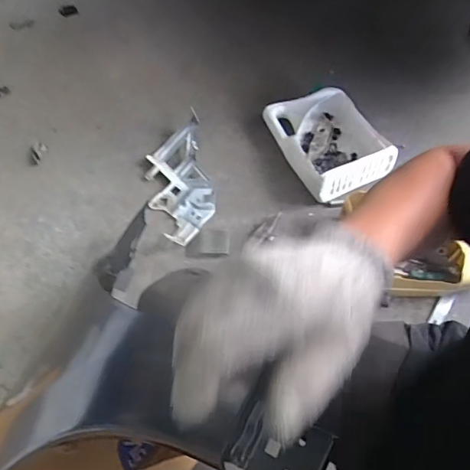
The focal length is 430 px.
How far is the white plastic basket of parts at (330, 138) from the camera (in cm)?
105.0
